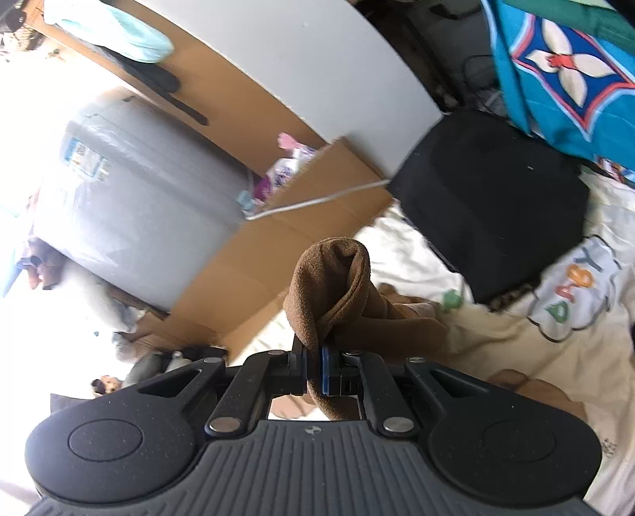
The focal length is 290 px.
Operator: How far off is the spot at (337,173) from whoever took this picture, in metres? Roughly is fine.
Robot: Depth: 0.59 metres.
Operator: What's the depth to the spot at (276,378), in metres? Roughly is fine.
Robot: Somewhere near 0.09 metres.
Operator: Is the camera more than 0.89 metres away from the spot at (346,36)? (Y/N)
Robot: N
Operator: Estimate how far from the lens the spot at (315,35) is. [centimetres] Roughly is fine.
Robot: Roughly 41 centimetres.
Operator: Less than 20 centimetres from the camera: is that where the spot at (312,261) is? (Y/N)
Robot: Y
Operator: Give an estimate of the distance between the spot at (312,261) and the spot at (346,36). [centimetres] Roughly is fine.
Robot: It's about 52 centimetres.
